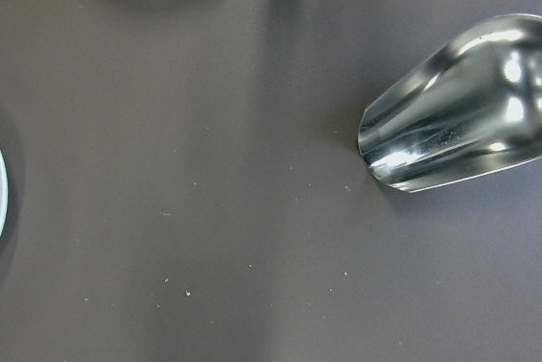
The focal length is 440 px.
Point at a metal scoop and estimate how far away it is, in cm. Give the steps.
Pixel: (456, 122)
Edges: (441, 48), (474, 177)
Size in the image = √((474 - 441)² + (177 - 48)²) = 133 px
Actual size ≈ 9.5 cm
Depth = focal length · actual size / size in the image = 440 · 9.5 / 133 = 31.4 cm
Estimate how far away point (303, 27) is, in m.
0.347
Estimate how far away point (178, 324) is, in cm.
33.4
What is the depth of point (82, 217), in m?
0.349
